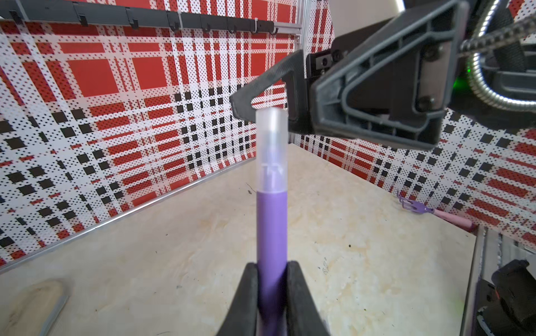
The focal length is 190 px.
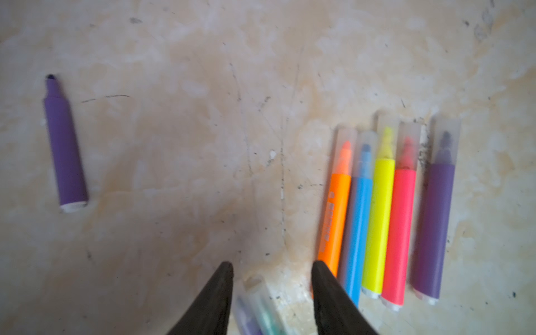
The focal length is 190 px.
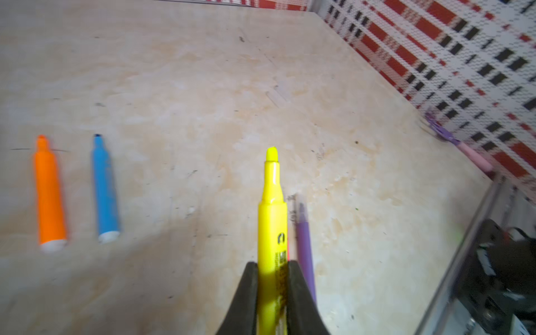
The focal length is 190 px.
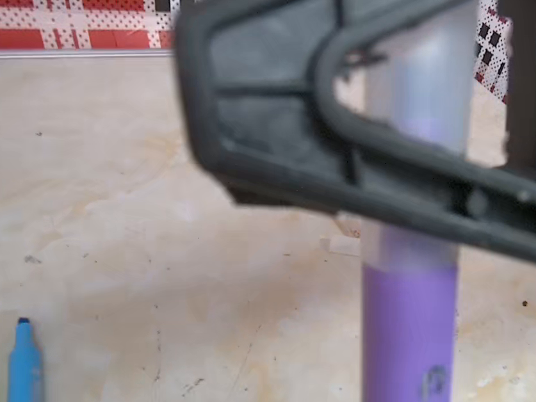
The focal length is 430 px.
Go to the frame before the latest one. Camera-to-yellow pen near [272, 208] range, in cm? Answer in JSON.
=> {"result_cm": 8.4}
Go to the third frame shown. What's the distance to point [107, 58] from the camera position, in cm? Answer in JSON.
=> {"result_cm": 29.1}
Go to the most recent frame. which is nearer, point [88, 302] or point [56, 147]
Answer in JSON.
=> {"result": "point [88, 302]"}
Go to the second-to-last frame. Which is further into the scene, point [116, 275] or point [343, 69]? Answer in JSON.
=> {"result": "point [343, 69]"}
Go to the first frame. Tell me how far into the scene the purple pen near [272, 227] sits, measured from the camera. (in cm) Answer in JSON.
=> {"result_cm": 7.9}
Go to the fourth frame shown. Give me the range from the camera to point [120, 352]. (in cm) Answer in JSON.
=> {"result_cm": 32.2}
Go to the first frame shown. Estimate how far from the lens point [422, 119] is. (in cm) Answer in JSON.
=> {"result_cm": 9.6}
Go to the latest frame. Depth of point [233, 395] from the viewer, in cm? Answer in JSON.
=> {"result_cm": 30.1}
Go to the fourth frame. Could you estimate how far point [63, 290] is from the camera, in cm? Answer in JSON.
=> {"result_cm": 35.5}
